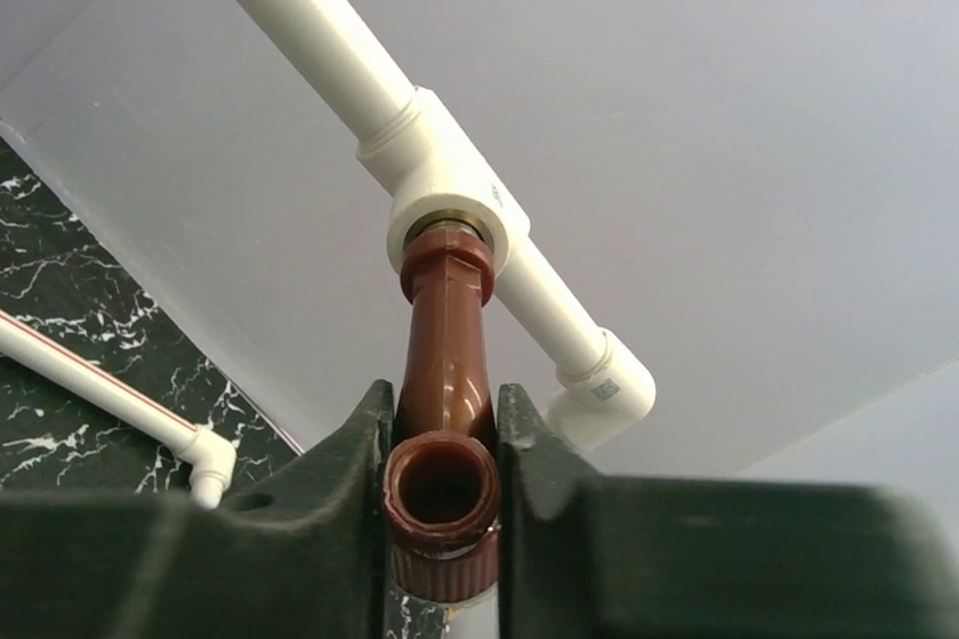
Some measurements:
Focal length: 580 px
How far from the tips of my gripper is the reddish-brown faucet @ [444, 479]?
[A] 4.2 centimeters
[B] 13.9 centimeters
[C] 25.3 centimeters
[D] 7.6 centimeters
A
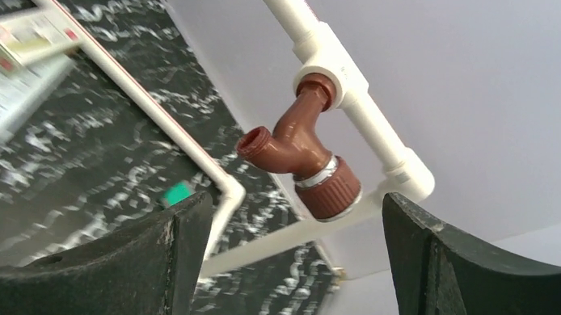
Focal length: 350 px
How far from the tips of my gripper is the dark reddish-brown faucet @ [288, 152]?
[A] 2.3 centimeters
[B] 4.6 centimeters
B
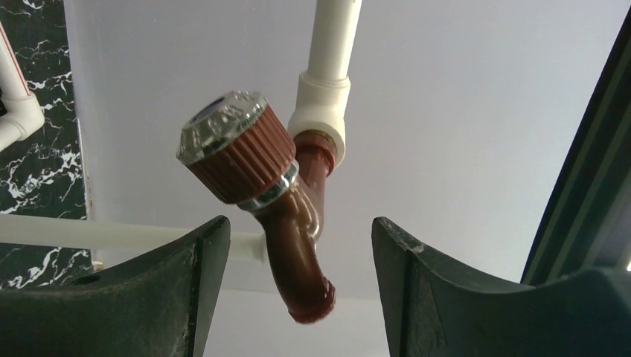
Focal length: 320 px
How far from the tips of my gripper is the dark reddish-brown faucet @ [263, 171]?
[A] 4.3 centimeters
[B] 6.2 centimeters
A
